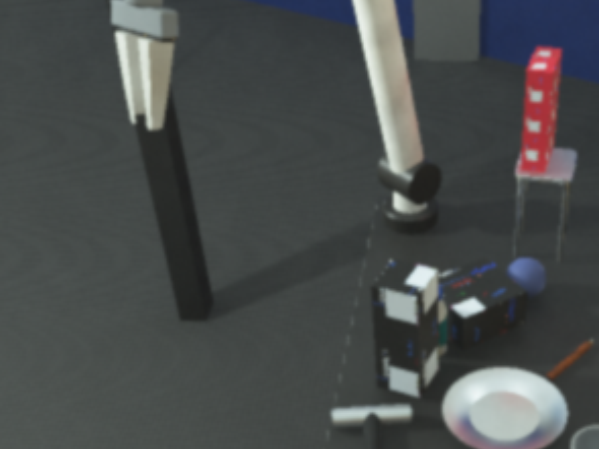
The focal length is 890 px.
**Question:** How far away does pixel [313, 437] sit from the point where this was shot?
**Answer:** From the lens, pixel [313, 437] is about 2.43 meters away.

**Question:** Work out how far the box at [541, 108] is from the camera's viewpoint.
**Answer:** In this image, the depth of the box at [541, 108] is roughly 1.41 meters.

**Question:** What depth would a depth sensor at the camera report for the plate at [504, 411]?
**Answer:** The plate at [504, 411] lies at roughly 1.24 meters from the camera.

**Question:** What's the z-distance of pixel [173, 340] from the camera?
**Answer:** The distance between the lens and pixel [173, 340] is 2.86 meters.

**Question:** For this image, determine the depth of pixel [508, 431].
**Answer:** Along the camera's viewing axis, pixel [508, 431] is 1.20 meters out.

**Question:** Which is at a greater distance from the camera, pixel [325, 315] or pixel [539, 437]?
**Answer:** When pixel [325, 315] and pixel [539, 437] are compared by camera distance, the farther is pixel [325, 315].

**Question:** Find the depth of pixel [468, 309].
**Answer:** The estimated depth of pixel [468, 309] from the camera is 1.35 meters.

